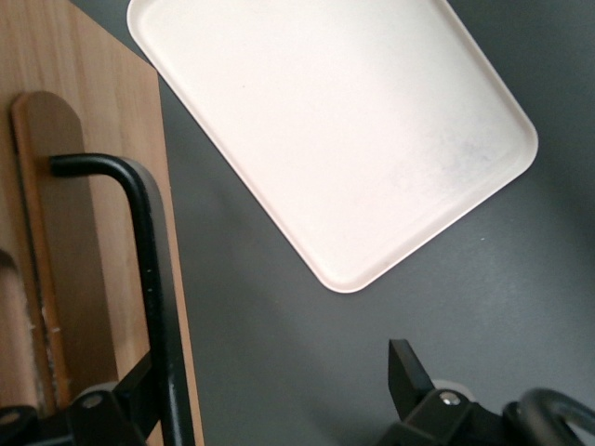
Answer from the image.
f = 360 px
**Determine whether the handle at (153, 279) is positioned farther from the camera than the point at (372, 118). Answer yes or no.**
no

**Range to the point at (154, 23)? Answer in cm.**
The point at (154, 23) sits about 36.9 centimeters away.

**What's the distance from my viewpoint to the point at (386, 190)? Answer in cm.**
The depth is 38.4 centimeters.

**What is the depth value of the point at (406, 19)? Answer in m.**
Roughly 0.362 meters from the viewpoint.

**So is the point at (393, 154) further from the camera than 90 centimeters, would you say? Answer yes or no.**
no

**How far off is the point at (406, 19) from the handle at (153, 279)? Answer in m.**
It's about 0.367 meters.

